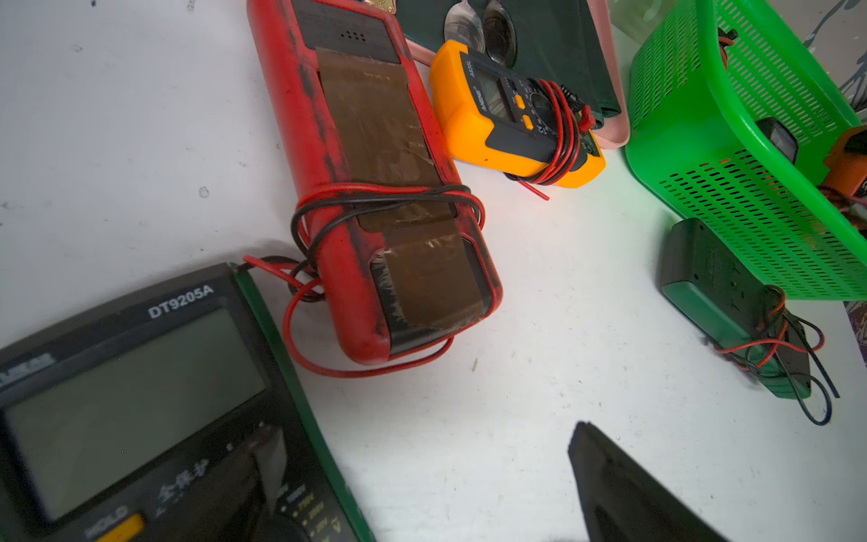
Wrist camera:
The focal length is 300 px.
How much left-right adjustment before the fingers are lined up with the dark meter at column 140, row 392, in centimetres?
Looks like 9.8 centimetres to the left.
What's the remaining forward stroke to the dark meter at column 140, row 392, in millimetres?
11 millimetres more.
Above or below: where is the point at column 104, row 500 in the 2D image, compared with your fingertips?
In the 2D image, the point at column 104, row 500 is below the fingertips.
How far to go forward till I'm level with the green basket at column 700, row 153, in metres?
Around 0.207 metres to go.
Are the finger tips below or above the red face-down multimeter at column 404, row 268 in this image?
The finger tips appear below the red face-down multimeter at column 404, row 268 in the image.
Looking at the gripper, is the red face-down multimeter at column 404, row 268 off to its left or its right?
Going by the photo, left.
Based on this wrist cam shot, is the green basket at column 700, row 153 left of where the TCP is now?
Nope.
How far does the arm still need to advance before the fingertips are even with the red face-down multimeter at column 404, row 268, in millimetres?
I'd say 56 millimetres.
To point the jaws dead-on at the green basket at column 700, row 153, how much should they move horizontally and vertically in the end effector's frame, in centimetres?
You'd move 23.1 centimetres to the right and 5.1 centimetres up.
